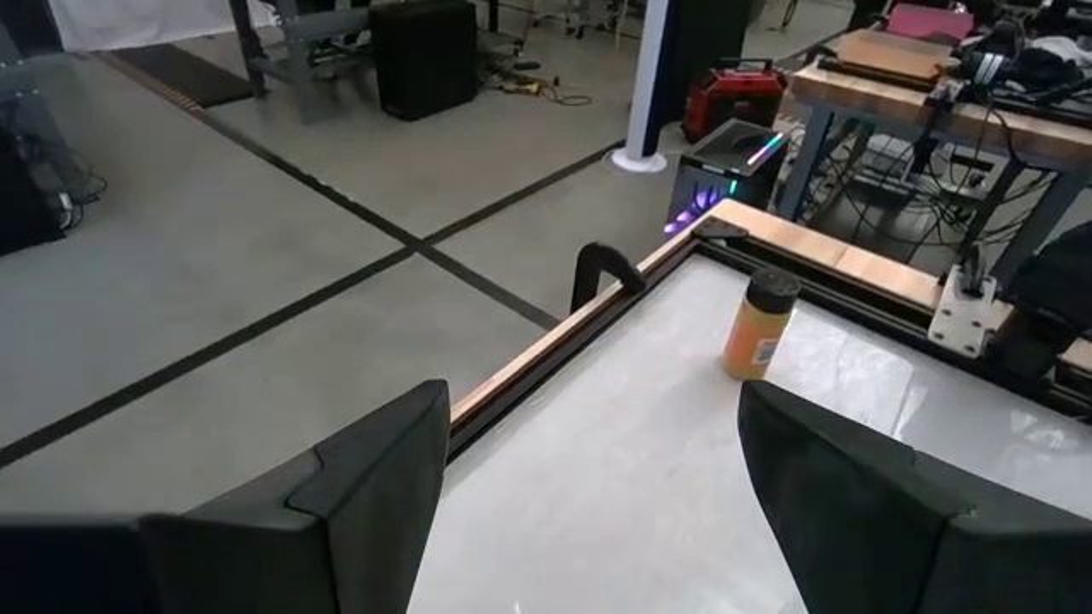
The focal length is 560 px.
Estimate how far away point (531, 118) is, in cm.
353.6
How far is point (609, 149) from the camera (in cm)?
323.0
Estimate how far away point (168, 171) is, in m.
2.702
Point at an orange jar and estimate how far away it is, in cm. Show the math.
Location: (763, 314)
Endpoints: (738, 377), (781, 271)
Apparent size = √((781 − 738)² + (377 − 271)²) = 114 px
Physical size ≈ 11.5 cm
Depth = focal length × physical size ÷ apparent size = 560 × 11.5 ÷ 114 = 56.5 cm
